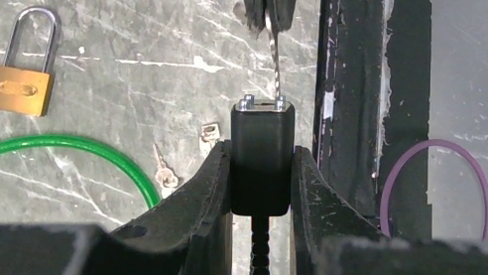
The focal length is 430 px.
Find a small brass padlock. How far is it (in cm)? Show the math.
Position in the image: (20, 86)
Opposite edges: (15, 112), (37, 6)
Size in the image = √((37 - 15)² + (112 - 6)²) = 108 px
Actual size ≈ 11.6 cm
Distance = focal length · actual size / size in the image = 430 · 11.6 / 108 = 46.2 cm
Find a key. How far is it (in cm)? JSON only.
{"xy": [166, 177], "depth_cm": 45.0}
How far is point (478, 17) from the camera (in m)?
0.49
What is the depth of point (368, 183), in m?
0.46
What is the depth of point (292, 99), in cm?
47.0
